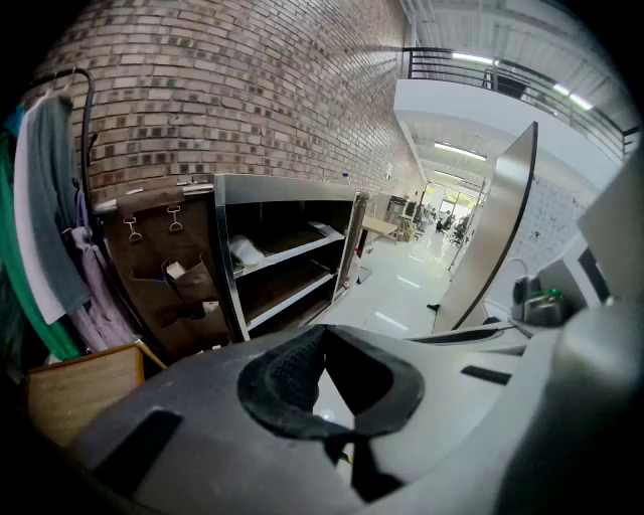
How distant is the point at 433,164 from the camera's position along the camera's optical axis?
4.161 meters

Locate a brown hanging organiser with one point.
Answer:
(166, 277)

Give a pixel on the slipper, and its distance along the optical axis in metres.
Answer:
(244, 247), 0.569 metres

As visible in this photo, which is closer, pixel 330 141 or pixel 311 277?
pixel 311 277

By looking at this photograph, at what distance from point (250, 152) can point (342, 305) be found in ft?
4.979

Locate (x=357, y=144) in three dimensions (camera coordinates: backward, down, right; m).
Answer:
(-1.522, -1.283, 0.396)

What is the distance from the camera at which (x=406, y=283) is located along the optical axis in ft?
6.902

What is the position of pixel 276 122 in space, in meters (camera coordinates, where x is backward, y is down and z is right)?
(-0.770, -0.851, -0.305)

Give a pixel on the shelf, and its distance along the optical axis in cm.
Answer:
(291, 249), 68.7 cm

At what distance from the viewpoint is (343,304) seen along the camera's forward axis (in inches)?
60.79

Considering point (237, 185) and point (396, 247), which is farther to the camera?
point (396, 247)

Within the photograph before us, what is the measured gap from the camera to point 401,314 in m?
1.531

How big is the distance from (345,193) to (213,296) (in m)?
0.758

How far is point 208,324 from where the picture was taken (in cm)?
43.3

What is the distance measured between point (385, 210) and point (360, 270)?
1.931 meters

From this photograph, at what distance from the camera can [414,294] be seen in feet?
6.168

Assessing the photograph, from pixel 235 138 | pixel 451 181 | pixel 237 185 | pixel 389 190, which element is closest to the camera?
pixel 237 185

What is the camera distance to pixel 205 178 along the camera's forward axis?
2.069 ft

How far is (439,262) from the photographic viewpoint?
3.048 metres

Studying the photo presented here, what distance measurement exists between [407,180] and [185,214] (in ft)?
17.520
